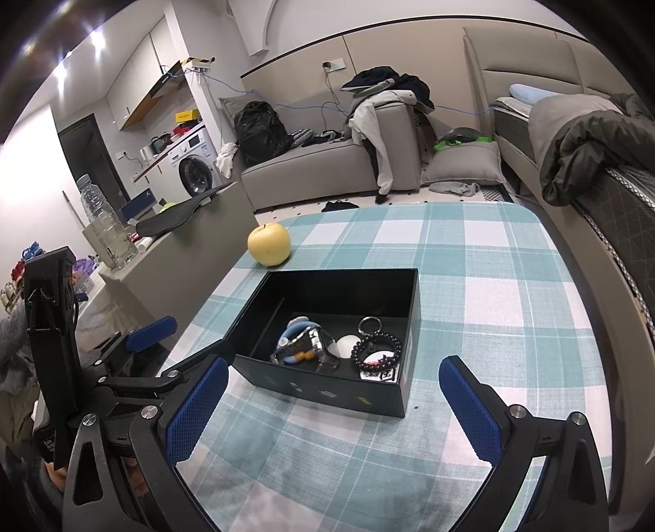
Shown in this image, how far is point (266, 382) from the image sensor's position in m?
0.23

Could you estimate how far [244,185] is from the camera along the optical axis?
5.269 ft

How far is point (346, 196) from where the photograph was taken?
148.1cm

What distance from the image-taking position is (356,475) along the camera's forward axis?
16.5 centimetres

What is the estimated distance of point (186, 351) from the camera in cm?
33.9

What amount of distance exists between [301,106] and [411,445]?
6.569 ft

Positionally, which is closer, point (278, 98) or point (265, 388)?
point (265, 388)

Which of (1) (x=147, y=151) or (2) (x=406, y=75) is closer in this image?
(2) (x=406, y=75)

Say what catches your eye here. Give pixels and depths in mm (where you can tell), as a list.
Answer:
- silver watch (315, 348): 229 mm
- yellow apple (269, 244): 399 mm
- black bead bracelet (376, 348)
- black open box (328, 392): 195 mm
- blue bracelet (296, 325)
- metal ring (370, 326)

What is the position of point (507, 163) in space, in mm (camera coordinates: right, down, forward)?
(1006, -698, 1095)

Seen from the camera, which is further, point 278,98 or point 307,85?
point 278,98

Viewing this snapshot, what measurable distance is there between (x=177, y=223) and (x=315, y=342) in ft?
1.24

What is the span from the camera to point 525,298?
0.779 ft

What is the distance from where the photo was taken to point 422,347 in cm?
24.3

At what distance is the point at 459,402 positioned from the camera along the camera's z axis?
0.09 m

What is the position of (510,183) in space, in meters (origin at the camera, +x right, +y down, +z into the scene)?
(0.975, -0.553, 1.070)

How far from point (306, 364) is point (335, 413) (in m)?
0.07

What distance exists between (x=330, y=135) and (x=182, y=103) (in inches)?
79.26
